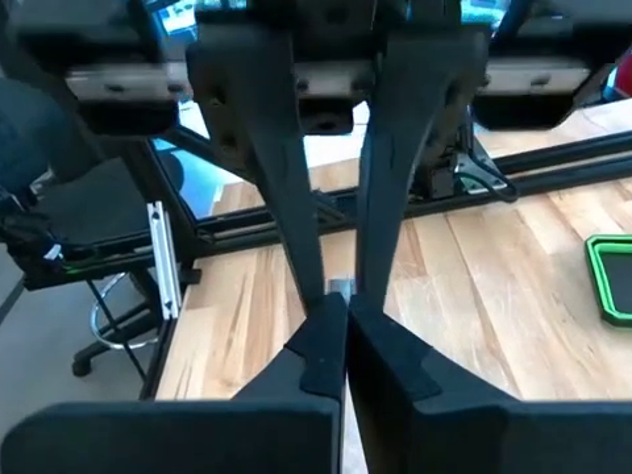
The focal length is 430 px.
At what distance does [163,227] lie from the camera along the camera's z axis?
55.5cm

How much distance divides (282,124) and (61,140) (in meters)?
1.48

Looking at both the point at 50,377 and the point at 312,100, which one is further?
the point at 50,377

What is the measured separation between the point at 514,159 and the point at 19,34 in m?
0.61

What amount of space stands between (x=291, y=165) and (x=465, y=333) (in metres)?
0.37

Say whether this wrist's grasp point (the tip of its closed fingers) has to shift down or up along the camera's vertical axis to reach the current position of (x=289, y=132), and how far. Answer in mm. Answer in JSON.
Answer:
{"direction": "up", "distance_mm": 48}

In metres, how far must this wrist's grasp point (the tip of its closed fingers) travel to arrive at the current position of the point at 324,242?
0.48

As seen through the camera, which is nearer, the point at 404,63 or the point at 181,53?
the point at 404,63

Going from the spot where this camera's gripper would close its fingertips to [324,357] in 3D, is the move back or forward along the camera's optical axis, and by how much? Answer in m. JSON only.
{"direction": "back", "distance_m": 0.038}

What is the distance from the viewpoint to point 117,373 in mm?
1452

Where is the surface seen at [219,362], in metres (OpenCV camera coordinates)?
(-0.108, 0.140, 0.469)

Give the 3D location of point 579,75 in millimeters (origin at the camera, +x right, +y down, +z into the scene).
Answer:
(88, -54, 142)

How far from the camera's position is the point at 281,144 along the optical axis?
119 millimetres

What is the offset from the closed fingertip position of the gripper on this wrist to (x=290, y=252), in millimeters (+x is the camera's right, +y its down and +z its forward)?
(-15, -15, 4)

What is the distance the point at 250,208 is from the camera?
0.65 m

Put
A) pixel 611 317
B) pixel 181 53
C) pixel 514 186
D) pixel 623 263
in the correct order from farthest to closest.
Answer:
pixel 514 186
pixel 623 263
pixel 611 317
pixel 181 53

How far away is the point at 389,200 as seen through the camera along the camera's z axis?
117 mm

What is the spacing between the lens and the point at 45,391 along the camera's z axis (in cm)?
146.1

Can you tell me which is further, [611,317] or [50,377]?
[50,377]

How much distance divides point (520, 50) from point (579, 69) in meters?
0.02

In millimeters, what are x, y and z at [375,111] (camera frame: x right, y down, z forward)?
(17, -36, 122)

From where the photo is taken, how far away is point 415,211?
57.8cm

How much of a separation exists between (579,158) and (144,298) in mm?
1379

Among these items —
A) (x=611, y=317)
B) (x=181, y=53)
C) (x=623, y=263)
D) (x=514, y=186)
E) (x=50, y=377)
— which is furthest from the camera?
(x=50, y=377)

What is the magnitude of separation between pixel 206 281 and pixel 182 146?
184 millimetres

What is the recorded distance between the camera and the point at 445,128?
14.0 cm

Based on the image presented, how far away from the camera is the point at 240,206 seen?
0.70 meters
